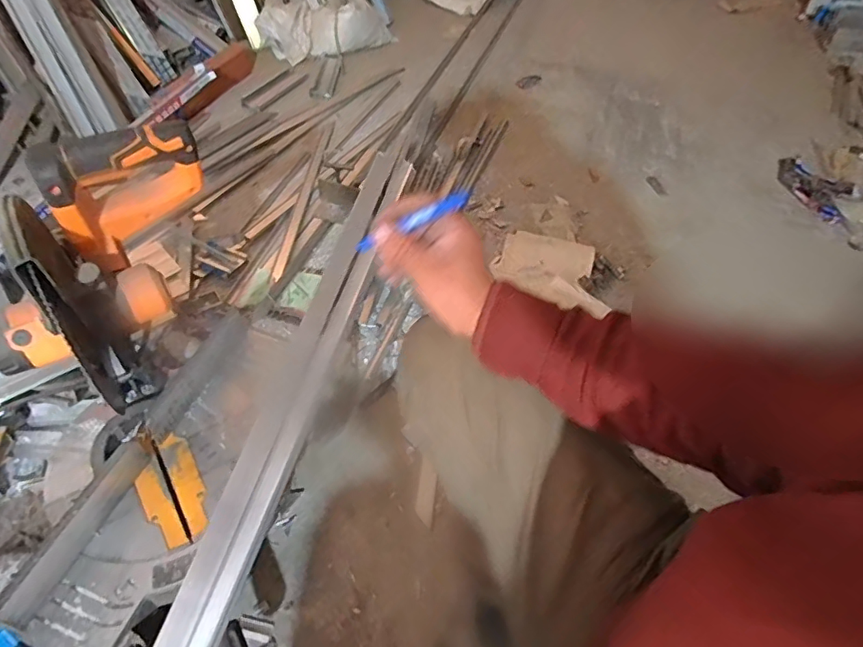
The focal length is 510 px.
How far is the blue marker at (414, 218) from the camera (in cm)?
40.6
